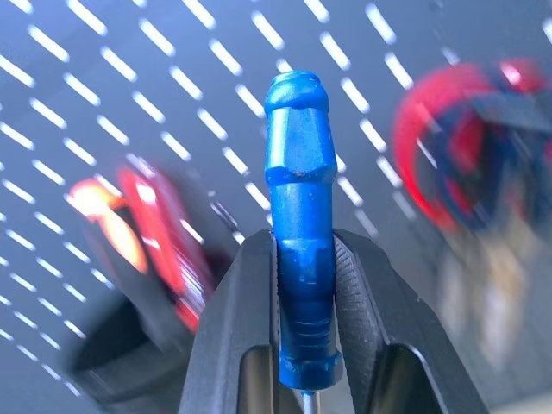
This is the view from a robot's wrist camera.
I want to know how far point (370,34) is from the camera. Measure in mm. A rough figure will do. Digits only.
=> 147
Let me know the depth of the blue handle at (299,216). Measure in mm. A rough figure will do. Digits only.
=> 88
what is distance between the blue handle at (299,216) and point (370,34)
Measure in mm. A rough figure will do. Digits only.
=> 103
